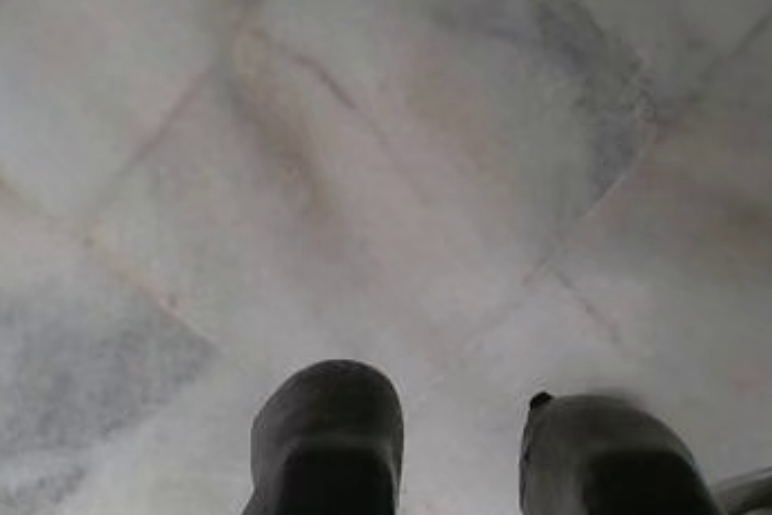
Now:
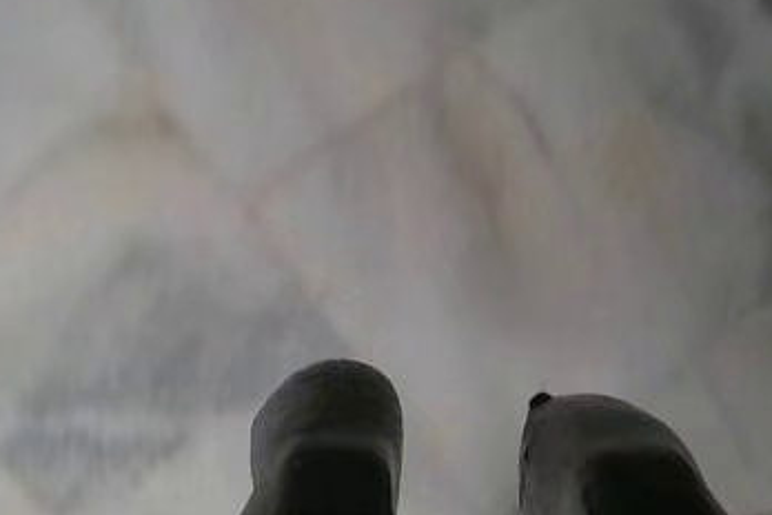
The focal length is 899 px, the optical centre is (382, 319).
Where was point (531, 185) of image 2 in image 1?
[340, 139]
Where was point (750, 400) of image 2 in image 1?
[610, 292]
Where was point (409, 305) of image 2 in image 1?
[253, 288]
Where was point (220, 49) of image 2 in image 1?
[16, 93]
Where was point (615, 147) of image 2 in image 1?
[413, 78]
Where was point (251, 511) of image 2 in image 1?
on the gripper
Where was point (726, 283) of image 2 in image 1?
[556, 181]
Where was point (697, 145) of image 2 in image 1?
[494, 52]
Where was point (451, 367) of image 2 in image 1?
[309, 337]
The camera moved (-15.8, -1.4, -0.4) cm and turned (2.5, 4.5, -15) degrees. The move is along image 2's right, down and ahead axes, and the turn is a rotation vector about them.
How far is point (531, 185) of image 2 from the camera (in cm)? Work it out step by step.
Same point in image 1: (340, 139)
Lens distortion: small
Without the rotation = (340, 139) rotated by (-2.5, -4.5, 15) degrees = (313, 164)
Disparity in x = 313 - 531 = -218 px
Pixels from centre = 313 - 382 = -69 px
Depth = (focal length * move right - pixels from centre * move ahead) / disparity = (899 * (-15.8) - (-69) * (-0.4)) / (-218) = (-14204.2 - 27.6) / (-218) = -14231.8 / (-218) = 65.3 cm
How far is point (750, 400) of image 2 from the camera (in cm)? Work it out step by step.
Same point in image 1: (610, 292)
Lens distortion: small
Without the rotation = (610, 292) rotated by (-2.5, -4.5, 15) degrees = (531, 381)
Disparity in x = 531 - 750 = -219 px
Pixels from centre = 531 - 382 = 149 px
Depth = (focal length * move right - pixels from centre * move ahead) / disparity = (899 * (-15.8) - 149 * (-0.4)) / (-219) = (-14204.2 - (-59.6)) / (-219) = -14144.6 / (-219) = 64.6 cm
